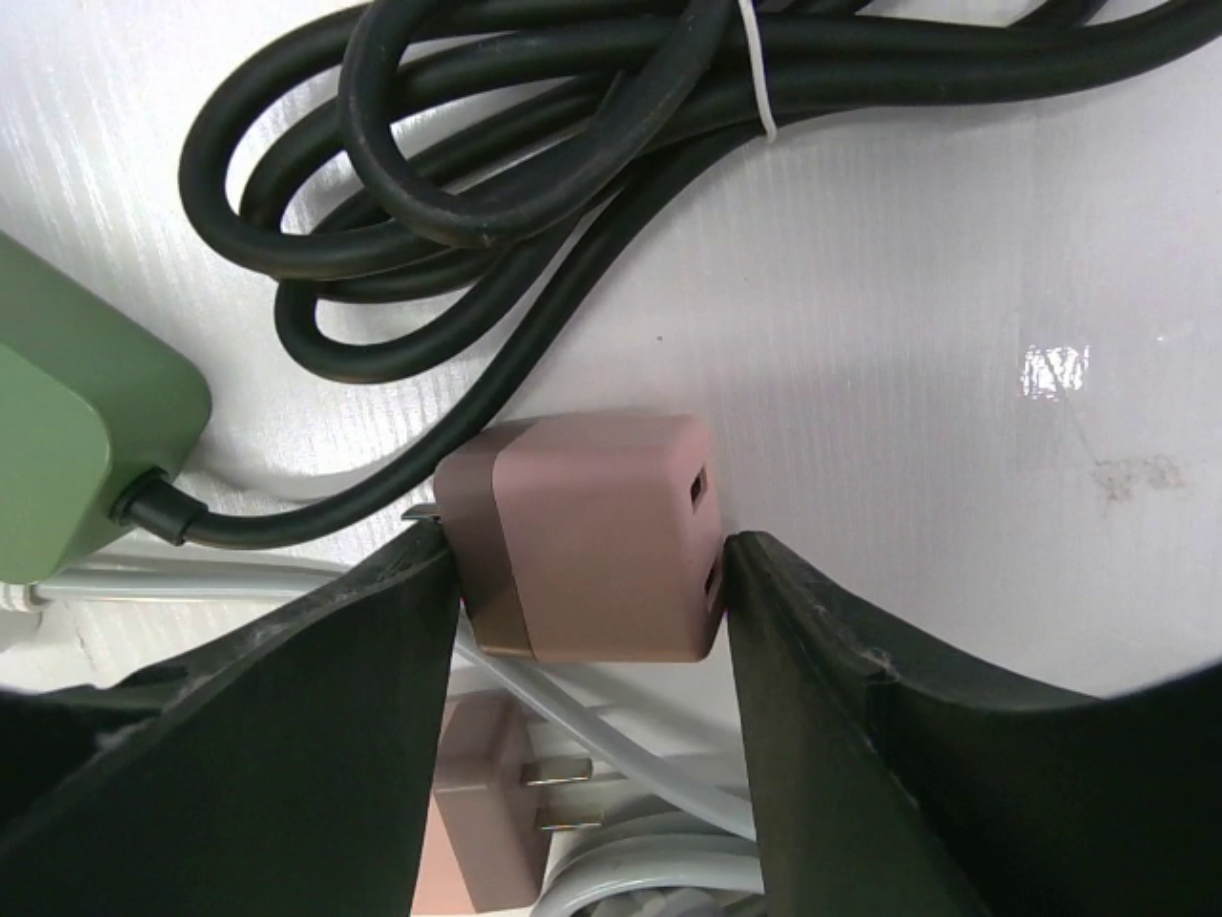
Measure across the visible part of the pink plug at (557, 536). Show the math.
Actual size ≈ 5.0 cm
Opposite edges: (447, 536), (724, 536)
Size in the image = 724 - 447 = 277 px
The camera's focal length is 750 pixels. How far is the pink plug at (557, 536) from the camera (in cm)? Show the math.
Depth = focal length × actual size / size in the image = 750 × 5.0 / 277 = 13.5 cm
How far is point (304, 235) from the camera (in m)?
0.116
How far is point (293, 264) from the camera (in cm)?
11.5
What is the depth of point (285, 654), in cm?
8.2
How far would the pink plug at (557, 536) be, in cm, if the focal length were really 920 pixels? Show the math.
Depth = focal length × actual size / size in the image = 920 × 5.0 / 277 = 16.6 cm
